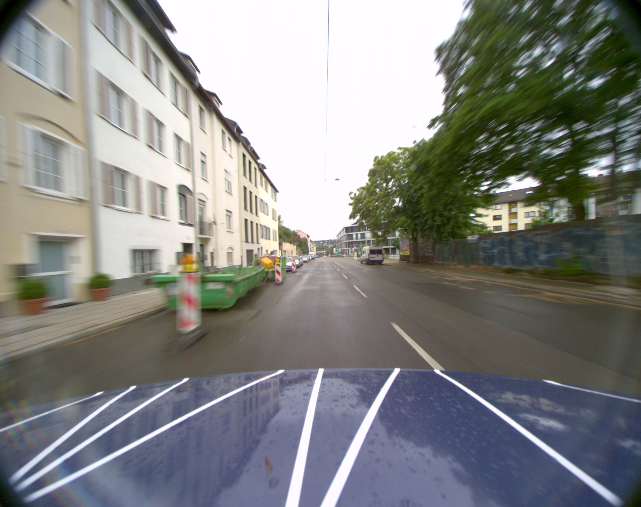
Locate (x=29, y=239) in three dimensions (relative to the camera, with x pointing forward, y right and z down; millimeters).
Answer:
(6138, -7968, -443)

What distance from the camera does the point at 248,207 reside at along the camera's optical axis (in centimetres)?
2343

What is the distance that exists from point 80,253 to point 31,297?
2.16 m

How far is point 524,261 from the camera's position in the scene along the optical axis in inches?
454

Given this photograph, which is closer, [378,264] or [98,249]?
[98,249]

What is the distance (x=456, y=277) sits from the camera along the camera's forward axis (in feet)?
44.5

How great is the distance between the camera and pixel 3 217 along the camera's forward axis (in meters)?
5.66

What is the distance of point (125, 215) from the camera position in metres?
9.26

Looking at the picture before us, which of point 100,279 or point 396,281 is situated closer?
point 100,279

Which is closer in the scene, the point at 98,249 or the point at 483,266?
the point at 98,249

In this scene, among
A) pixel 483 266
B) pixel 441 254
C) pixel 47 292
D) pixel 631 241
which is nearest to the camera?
pixel 47 292

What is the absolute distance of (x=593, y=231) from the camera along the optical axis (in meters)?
8.53

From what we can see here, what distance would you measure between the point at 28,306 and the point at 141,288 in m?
4.27

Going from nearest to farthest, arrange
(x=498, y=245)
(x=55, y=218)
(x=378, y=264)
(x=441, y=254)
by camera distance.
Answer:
(x=55, y=218)
(x=498, y=245)
(x=441, y=254)
(x=378, y=264)

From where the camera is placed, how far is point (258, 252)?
26123mm

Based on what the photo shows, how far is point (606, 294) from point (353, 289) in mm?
8712

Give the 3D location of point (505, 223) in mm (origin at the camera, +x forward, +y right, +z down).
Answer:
(57345, 46704, -8213)

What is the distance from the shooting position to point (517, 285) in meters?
10.1

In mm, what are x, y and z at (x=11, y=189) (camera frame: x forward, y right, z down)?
(5787, -7993, -1698)

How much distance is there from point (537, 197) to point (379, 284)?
7.61 metres

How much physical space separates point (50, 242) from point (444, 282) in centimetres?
1644

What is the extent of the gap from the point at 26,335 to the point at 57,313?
7.43 ft

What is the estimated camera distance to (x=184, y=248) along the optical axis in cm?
1349
